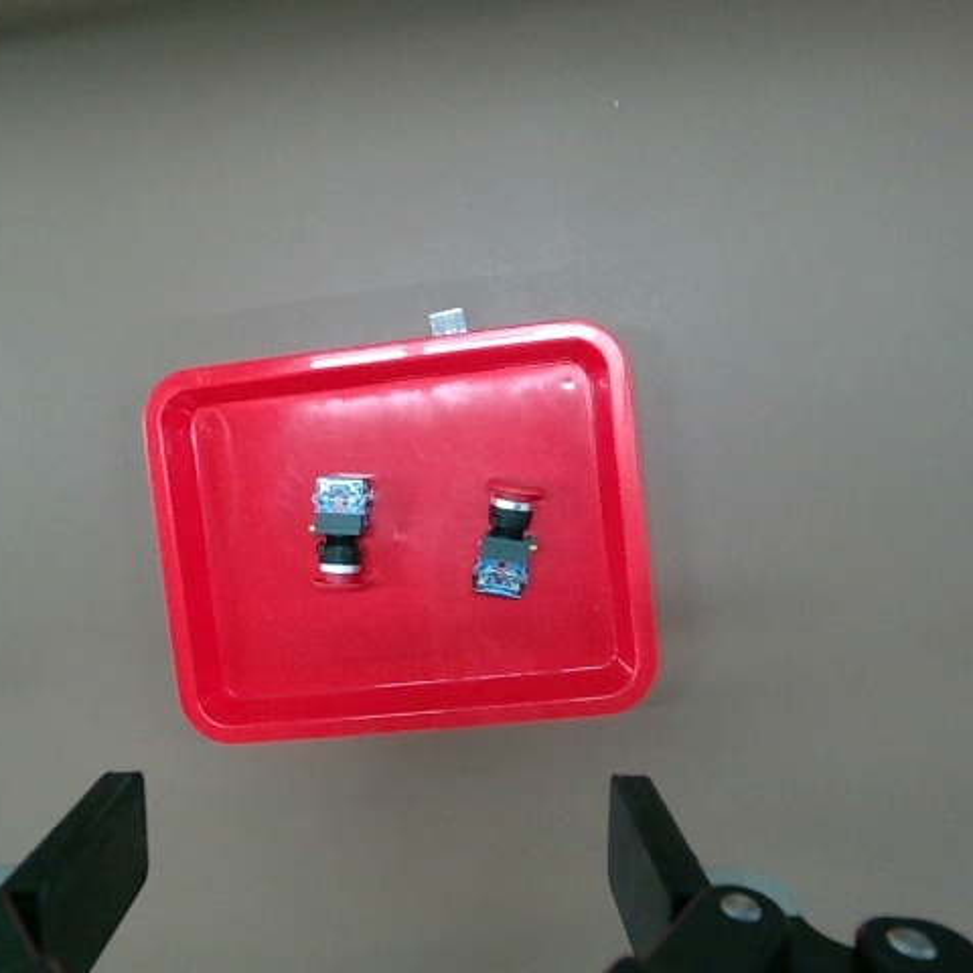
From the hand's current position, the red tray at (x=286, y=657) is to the left.
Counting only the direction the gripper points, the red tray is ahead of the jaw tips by 41.5 centimetres.
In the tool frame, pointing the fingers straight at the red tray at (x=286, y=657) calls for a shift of 9.7 centimetres left and 9.6 centimetres down.
